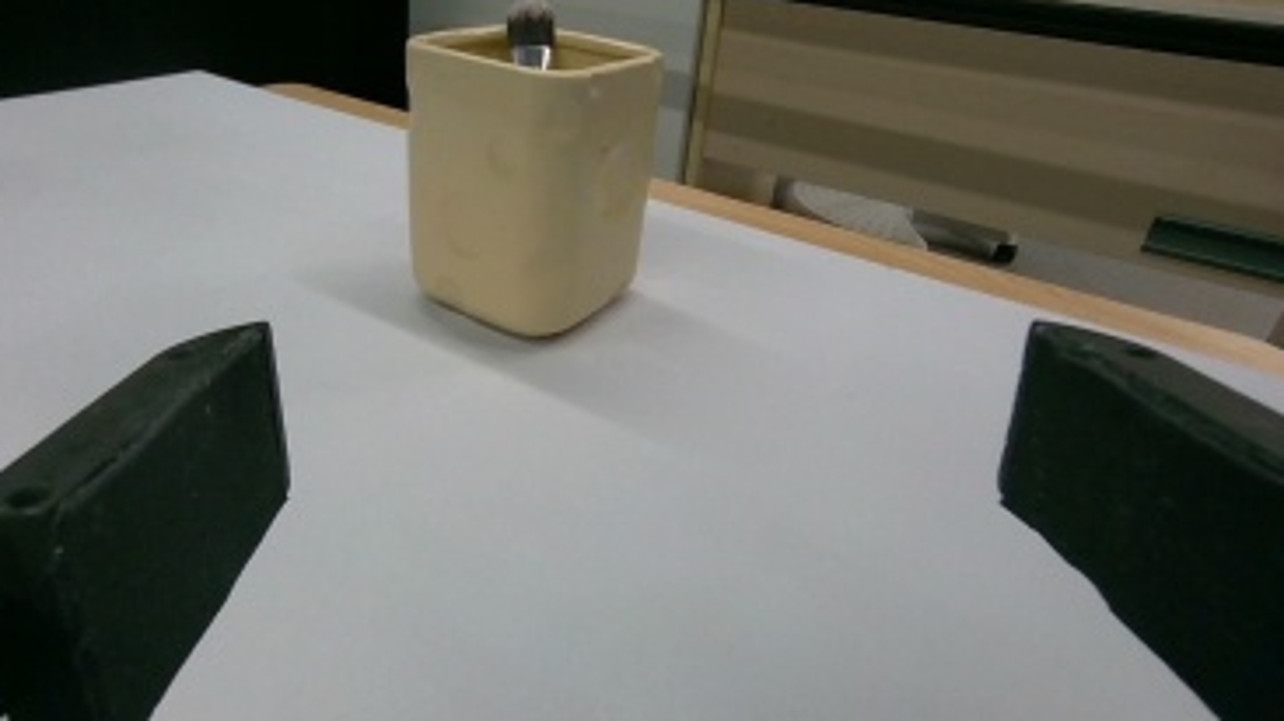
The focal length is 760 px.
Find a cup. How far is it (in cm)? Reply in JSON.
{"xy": [530, 180], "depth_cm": 27.0}
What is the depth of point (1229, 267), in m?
1.149
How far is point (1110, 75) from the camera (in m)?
1.136
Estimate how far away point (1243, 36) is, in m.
0.834
